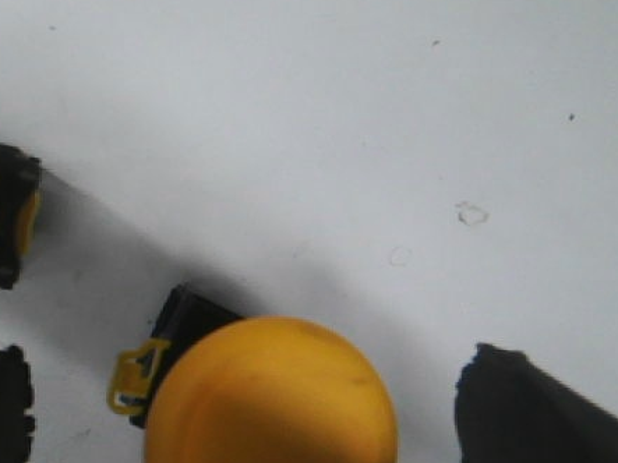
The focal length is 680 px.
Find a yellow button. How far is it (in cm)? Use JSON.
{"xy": [272, 445], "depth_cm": 10.0}
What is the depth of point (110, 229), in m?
0.170
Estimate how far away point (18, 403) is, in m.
0.124
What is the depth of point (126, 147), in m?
0.170
